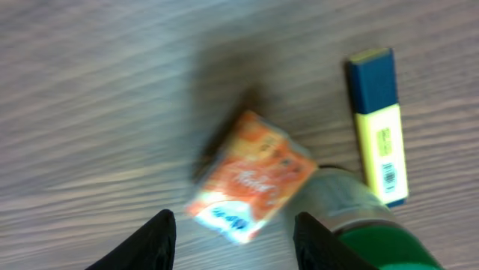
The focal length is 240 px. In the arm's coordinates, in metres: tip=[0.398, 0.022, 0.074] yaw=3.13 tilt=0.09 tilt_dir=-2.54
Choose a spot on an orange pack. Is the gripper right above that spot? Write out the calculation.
Orange pack: at (263, 166)
Spot straight below the gripper: (231, 161)
Offset right in the image ≈ 0.019 m
Offset up in the image ≈ -0.004 m
Image right, in the arm's axes = (cos(yaw), sin(yaw)) = (cos(3.13), sin(3.13)) = (-1.000, 0.012)
Image up, in the arm's axes = (-sin(yaw), cos(yaw)) = (-0.012, -1.000)
Move = offset right * image right + offset up * image up = 0.019 * (-1.000, 0.012) + (-0.004) * (-0.012, -1.000) = (-0.019, 0.004) m
New position = tip + move = (0.398, 0.022) + (-0.019, 0.004) = (0.379, 0.026) m
Distance to move = sqrt((-0.019)^2 + 0.004^2) = 0.019 m
Lined up (within 0.02 m)? 0.019 < 0.02, so yes
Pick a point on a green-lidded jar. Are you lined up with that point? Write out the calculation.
Green-lidded jar: at (334, 197)
Spot straight below the gripper: (231, 161)
Offset right in the image ≈ 0.064 m
Offset up in the image ≈ -0.025 m
Image right, in the arm's axes = (cos(yaw), sin(yaw)) = (cos(3.13), sin(3.13)) = (-1.000, 0.012)
Image up, in the arm's axes = (-sin(yaw), cos(yaw)) = (-0.012, -1.000)
Move = offset right * image right + offset up * image up = 0.064 * (-1.000, 0.012) + (-0.025) * (-0.012, -1.000) = (-0.064, 0.026) m
New position = tip + move = (0.398, 0.022) + (-0.064, 0.026) = (0.334, 0.048) m
Distance to move = sqrt((-0.064)^2 + 0.026^2) = 0.069 m
Lined up (within 0.02 m)? 0.069 >= 0.02, so no
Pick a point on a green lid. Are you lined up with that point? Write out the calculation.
Green lid: at (383, 244)
Spot straight below the gripper: (231, 161)
Offset right in the image ≈ 0.071 m
Offset up in the image ≈ -0.024 m
Image right, in the arm's axes = (cos(yaw), sin(yaw)) = (cos(3.13), sin(3.13)) = (-1.000, 0.012)
Image up, in the arm's axes = (-sin(yaw), cos(yaw)) = (-0.012, -1.000)
Move = offset right * image right + offset up * image up = 0.071 * (-1.000, 0.012) + (-0.024) * (-0.012, -1.000) = (-0.071, 0.025) m
New position = tip + move = (0.398, 0.022) + (-0.071, 0.025) = (0.327, 0.047) m
Distance to move = sqrt((-0.071)^2 + 0.025^2) = 0.075 m
Lined up (within 0.02 m)? 0.075 >= 0.02, so no
